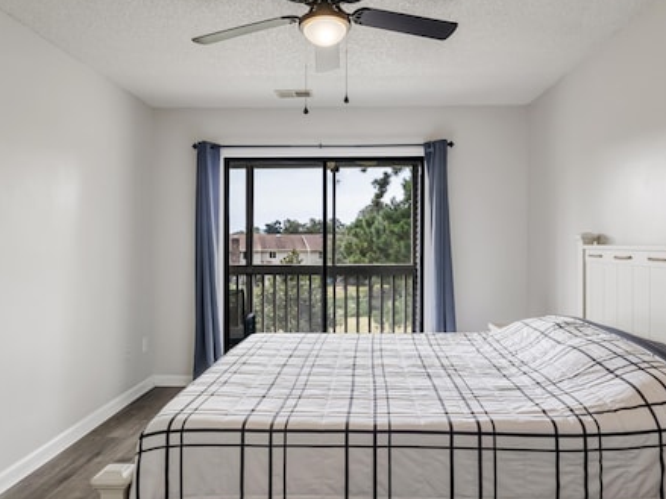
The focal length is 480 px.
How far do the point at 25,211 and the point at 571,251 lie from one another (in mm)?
3478

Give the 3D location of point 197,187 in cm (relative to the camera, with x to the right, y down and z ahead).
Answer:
(-118, -55, 424)

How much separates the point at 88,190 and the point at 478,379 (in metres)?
2.85

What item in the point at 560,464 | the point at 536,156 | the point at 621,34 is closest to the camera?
the point at 560,464

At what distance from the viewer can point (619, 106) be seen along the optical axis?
8.79 ft

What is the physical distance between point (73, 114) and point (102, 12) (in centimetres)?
88

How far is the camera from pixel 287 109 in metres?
4.27

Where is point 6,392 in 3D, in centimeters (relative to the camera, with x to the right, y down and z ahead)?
(-172, 76, 257)

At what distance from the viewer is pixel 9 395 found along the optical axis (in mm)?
2592

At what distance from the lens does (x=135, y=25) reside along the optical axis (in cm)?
268

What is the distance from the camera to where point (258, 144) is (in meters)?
4.30

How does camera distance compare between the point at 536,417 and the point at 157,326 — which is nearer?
the point at 536,417

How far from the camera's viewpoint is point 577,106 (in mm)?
3217

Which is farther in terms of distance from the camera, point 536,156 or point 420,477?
point 536,156

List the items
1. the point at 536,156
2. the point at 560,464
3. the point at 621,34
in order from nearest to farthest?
the point at 560,464 → the point at 621,34 → the point at 536,156

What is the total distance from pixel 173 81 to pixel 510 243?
306cm

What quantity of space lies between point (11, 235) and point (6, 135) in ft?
1.73

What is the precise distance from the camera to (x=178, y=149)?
172 inches

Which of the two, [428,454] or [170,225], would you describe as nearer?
[428,454]

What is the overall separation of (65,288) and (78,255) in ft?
0.82

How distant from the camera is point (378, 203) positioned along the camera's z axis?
438 cm

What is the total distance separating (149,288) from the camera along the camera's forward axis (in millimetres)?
4274

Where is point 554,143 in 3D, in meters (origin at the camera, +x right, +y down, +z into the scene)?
(1.70, -0.81, 3.61)
